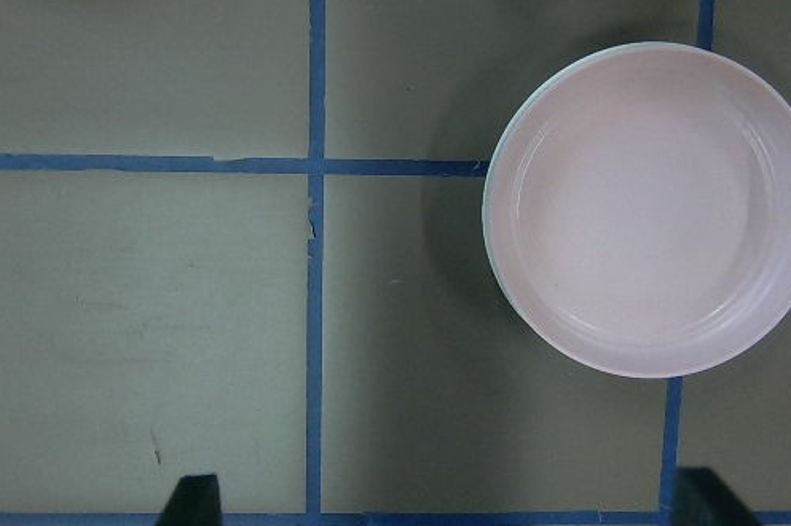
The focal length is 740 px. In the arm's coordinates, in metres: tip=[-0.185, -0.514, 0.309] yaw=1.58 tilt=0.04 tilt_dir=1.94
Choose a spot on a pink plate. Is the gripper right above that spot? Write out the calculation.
Pink plate: pixel (654, 196)
Where the gripper would land: (388, 263)
Error right in the picture ~ 0.170 m
Error up in the picture ~ 0.040 m
Picture right, in the arm's axes = (cos(yaw), sin(yaw)) = (cos(1.58), sin(1.58)) = (-0.009, 1.000)
Picture up, in the arm's axes = (-sin(yaw), cos(yaw)) = (-1.000, -0.009)
Move = error right * picture right + error up * picture up = 0.170 * (-0.009, 1.000) + 0.040 * (-1.000, -0.009) = (-0.042, 0.170) m
Target = tip + move = (-0.185, -0.514) + (-0.042, 0.170) = (-0.227, -0.344) m
Length of the move = sqrt((-0.042)**2 + 0.170**2) = 0.175 m
Lined up (within 0.02 m)? 0.175 >= 0.02, so no
